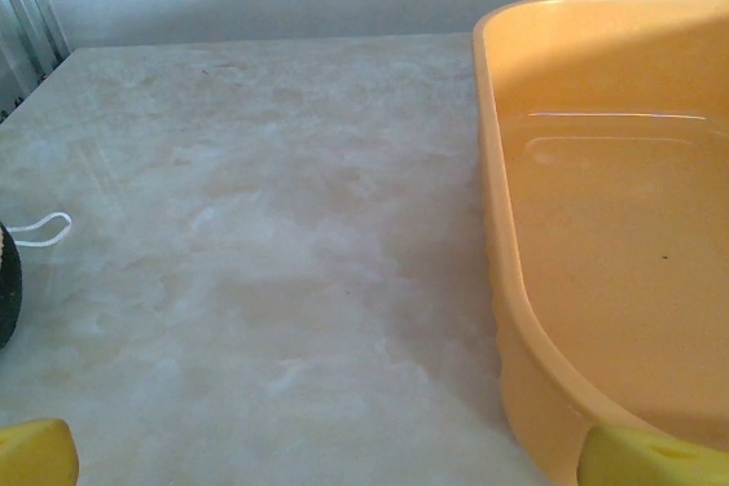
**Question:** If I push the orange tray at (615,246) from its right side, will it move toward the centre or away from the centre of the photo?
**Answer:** toward the centre

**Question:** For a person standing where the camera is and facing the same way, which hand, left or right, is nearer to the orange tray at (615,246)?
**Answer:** right

